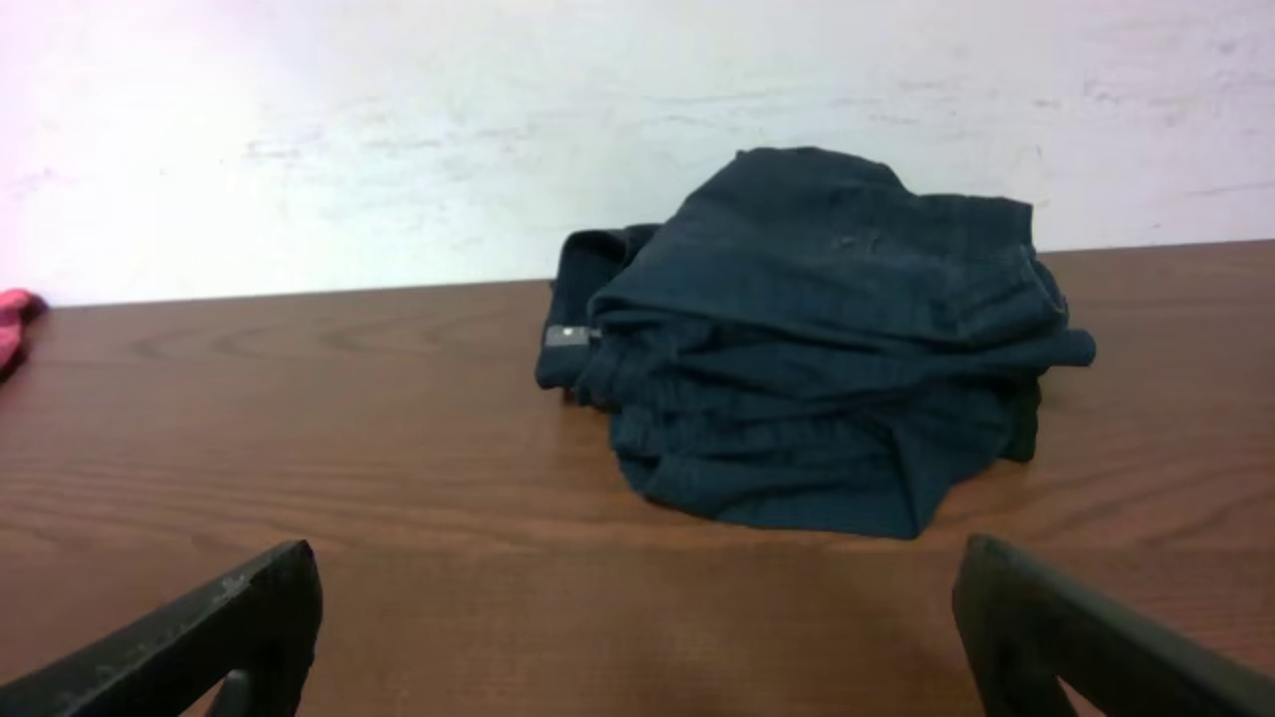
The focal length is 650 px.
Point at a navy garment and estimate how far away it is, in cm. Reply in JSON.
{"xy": [817, 331], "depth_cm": 34.1}
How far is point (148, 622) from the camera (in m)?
0.068
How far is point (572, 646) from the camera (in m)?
0.278
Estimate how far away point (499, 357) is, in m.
0.507
